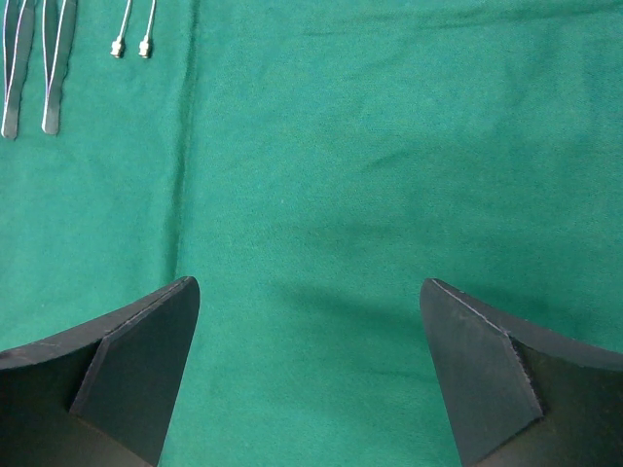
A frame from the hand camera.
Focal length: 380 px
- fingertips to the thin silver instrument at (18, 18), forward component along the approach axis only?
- The forward distance from the fingertips along the tool axis to the thin silver instrument at (18, 18) is 21.2 cm.
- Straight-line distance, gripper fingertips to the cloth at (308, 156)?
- The cloth at (308, 156) sits 9.1 cm from the gripper's fingertips.
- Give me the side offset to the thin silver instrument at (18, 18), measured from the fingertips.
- Seen from the wrist camera, the thin silver instrument at (18, 18) is offset from the fingertips by 20.7 cm left.
